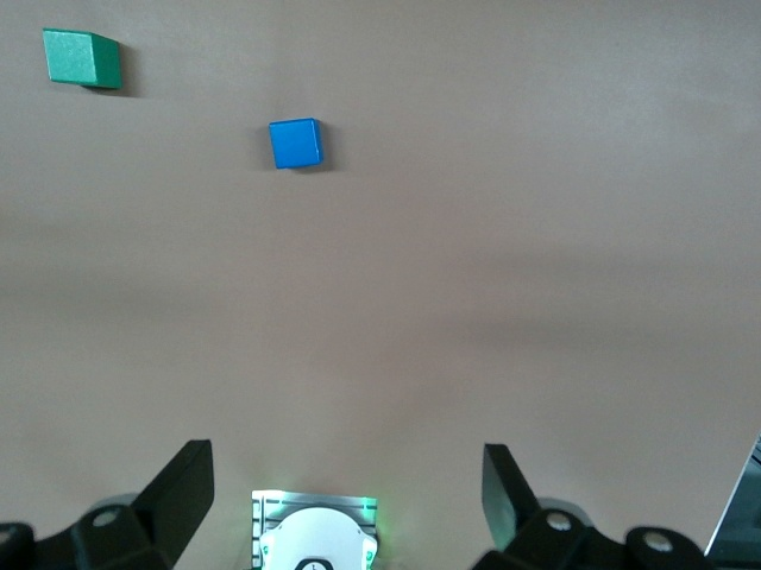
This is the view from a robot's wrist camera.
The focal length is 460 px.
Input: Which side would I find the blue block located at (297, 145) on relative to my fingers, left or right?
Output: left
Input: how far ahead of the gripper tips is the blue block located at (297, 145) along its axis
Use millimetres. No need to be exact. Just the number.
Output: 363
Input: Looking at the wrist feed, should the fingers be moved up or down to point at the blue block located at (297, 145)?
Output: up
